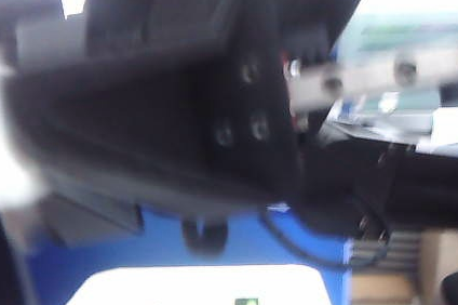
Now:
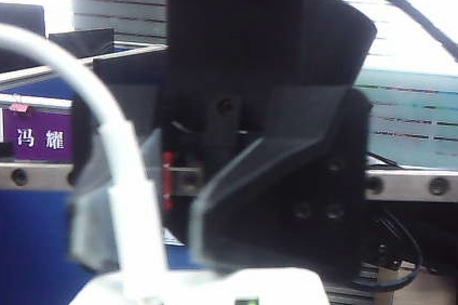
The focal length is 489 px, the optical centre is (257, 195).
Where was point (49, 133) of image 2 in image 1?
hidden
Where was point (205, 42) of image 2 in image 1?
moved
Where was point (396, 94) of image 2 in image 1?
[430, 37]
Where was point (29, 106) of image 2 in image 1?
hidden
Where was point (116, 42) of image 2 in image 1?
hidden
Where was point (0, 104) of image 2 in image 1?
hidden
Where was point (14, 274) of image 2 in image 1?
[61, 252]
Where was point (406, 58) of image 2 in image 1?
out of view
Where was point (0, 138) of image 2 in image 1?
hidden
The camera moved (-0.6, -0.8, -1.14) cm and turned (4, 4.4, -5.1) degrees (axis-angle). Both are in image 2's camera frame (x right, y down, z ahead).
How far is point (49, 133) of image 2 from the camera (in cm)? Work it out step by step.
Same point in image 1: hidden, so can't triangulate
Estimated depth ≈ 75.3 cm
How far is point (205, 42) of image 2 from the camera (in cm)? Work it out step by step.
Same point in image 1: it moved, so can't triangulate
Estimated depth ≈ 16.7 cm
